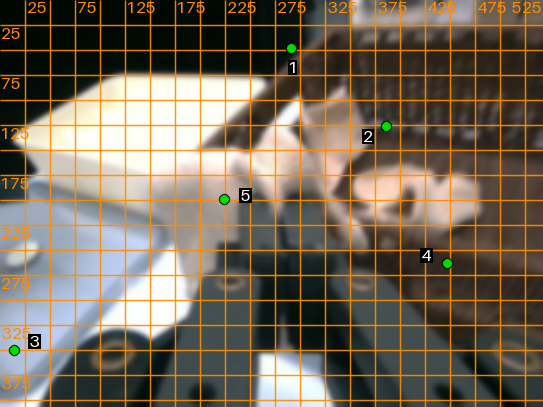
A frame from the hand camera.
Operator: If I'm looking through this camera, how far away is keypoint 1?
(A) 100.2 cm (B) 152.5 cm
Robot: B
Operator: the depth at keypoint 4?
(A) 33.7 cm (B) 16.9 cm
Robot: B
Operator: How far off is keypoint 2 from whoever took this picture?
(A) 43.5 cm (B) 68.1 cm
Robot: A
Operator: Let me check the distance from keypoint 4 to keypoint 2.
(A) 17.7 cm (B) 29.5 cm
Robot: B
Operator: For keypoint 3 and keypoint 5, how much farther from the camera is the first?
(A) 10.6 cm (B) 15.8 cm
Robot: B
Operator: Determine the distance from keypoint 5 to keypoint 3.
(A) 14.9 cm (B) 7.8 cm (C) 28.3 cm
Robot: C
